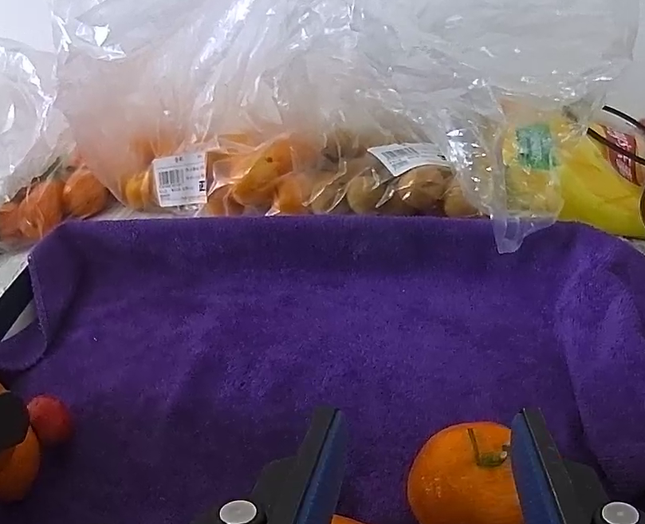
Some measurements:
- i need the depth for pixel (592, 124)
A) 12.3 inches
B) 6.9 inches
- A)
- In this picture, how far from the camera is pixel (121, 21)?
A) 5.5 inches
B) 1.9 inches
C) 3.2 inches
- A)
- Let me know the depth of pixel (616, 390).
A) 44.7 inches
B) 6.1 inches
C) 11.8 inches
D) 23.0 inches
- B)
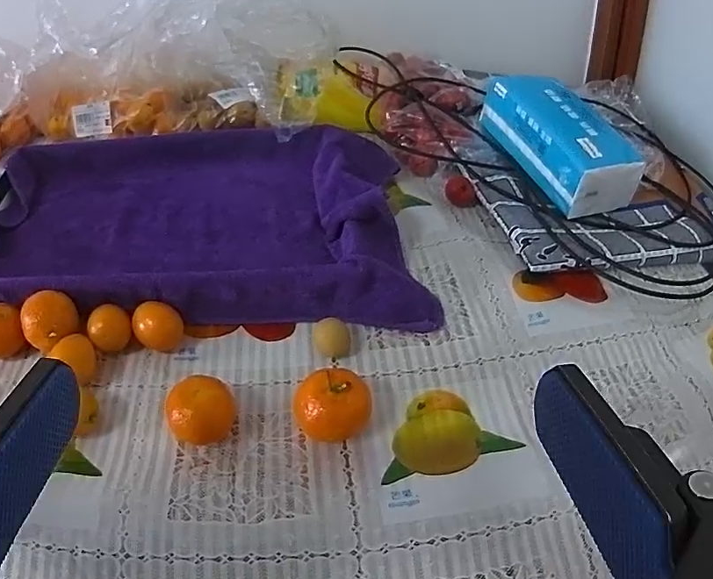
- i need the depth for pixel (396, 372)
A) 25.2 inches
B) 13.7 inches
C) 46.4 inches
- B)
- In this picture, how far from the camera is pixel (170, 92)?
A) 32.7 inches
B) 21.2 inches
C) 13.8 inches
- B)
- Let me know the depth of pixel (139, 303).
A) 13.9 inches
B) 6.4 inches
- A)
